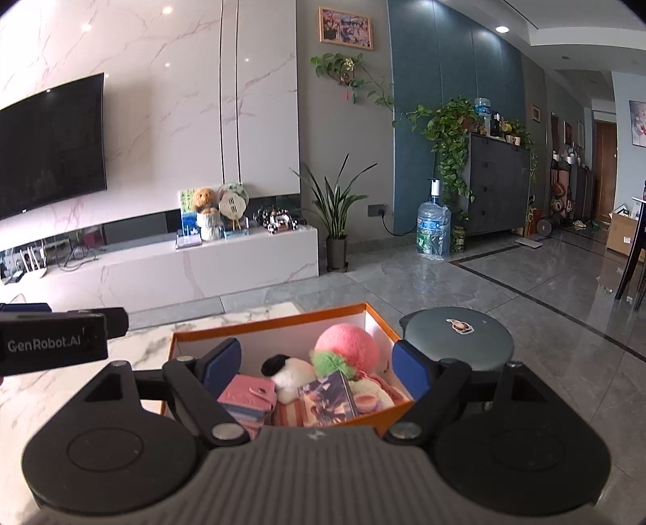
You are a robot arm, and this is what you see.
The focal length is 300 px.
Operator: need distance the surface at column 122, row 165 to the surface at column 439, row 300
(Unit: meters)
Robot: 1.94 m
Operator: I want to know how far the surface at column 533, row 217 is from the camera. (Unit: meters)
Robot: 2.70 m
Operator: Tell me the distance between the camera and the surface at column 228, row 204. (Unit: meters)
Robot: 1.66 m
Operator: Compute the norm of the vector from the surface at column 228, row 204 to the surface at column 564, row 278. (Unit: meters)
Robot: 2.39 m
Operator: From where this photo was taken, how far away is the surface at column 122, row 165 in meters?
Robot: 1.40 m
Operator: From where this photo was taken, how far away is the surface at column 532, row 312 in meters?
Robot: 1.33 m
